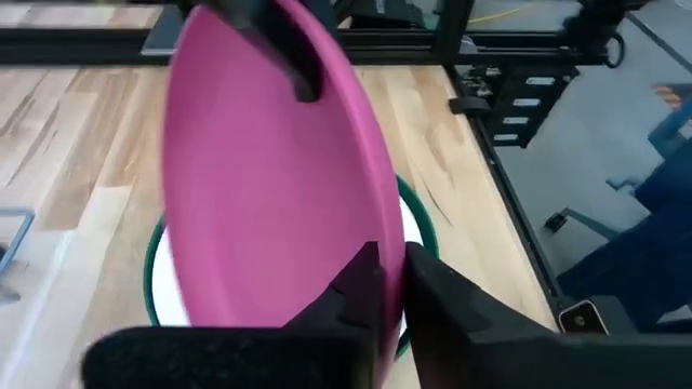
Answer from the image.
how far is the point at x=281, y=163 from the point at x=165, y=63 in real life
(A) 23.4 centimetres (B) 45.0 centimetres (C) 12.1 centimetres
(B) 45.0 centimetres
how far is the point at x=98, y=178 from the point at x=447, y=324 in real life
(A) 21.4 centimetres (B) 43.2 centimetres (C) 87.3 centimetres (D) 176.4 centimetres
(B) 43.2 centimetres
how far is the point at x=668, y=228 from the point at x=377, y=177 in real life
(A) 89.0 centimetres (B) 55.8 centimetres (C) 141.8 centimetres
(A) 89.0 centimetres
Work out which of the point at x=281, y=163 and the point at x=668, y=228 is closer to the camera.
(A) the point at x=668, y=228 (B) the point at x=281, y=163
(B) the point at x=281, y=163
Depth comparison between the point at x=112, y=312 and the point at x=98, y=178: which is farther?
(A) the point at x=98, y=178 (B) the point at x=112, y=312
(A) the point at x=98, y=178
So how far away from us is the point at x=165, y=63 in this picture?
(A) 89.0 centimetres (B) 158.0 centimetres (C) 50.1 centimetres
(C) 50.1 centimetres
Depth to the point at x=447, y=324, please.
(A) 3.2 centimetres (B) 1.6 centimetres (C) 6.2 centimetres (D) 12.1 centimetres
(C) 6.2 centimetres
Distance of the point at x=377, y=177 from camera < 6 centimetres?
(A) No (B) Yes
(A) No
